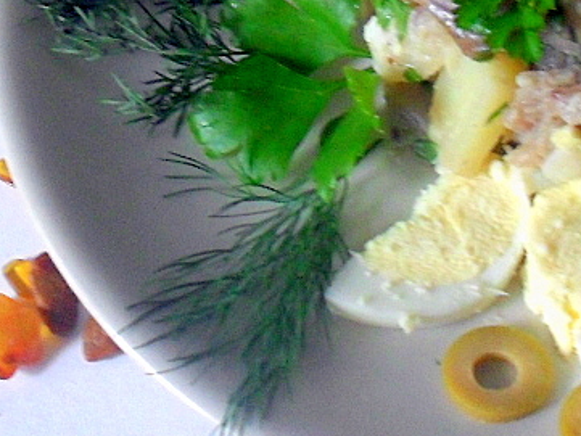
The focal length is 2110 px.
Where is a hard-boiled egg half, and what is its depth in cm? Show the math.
Position in the image: (438, 255)
Edge pixels: (345, 316), (525, 195)
Apparent span = sqrt((525 - 345)**2 + (316 - 195)**2) = 217 px
Actual span ~ 4.0 cm
Distance = focal length * actual span / apparent span = 2110 * 4.0 / 217 = 38.9 cm
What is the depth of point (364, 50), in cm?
40.6
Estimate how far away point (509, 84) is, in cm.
38.8
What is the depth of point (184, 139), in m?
0.403
